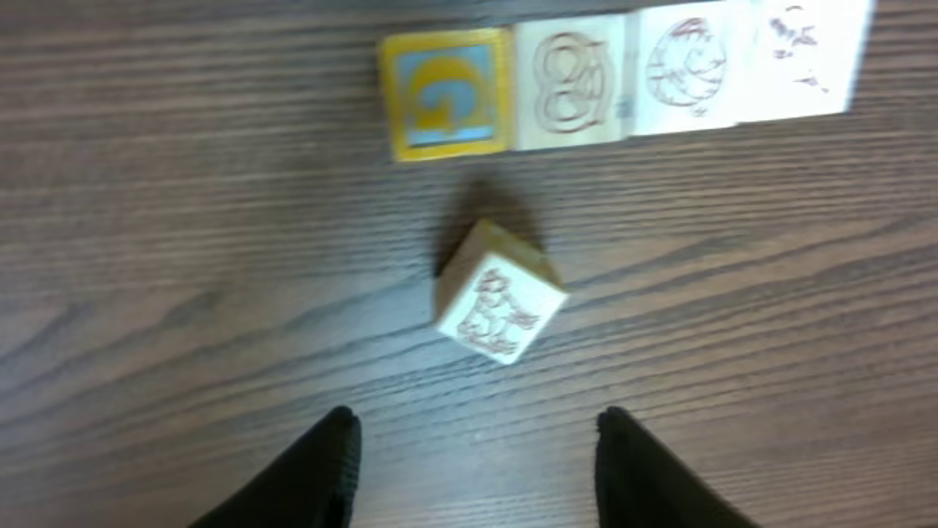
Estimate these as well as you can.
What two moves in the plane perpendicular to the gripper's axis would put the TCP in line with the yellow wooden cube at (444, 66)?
left by 0.005 metres, up by 0.065 metres
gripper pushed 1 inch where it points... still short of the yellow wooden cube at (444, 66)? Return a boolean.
true
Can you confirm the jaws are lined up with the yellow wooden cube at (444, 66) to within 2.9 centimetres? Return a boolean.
false
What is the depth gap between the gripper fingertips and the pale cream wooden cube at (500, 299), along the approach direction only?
0.050 metres
